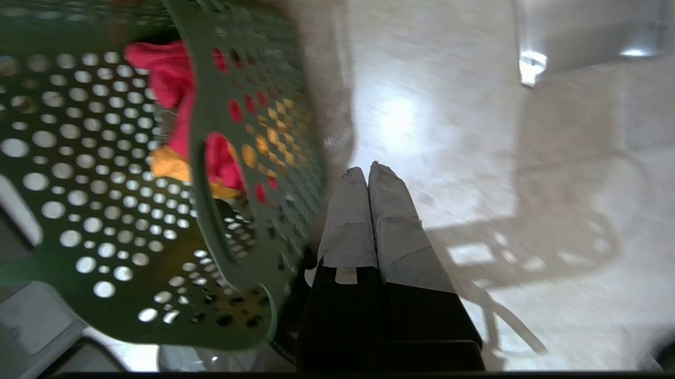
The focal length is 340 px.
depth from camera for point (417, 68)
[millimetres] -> 484 mm.
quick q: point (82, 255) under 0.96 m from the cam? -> Yes.
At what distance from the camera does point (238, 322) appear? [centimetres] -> 40.8 cm.
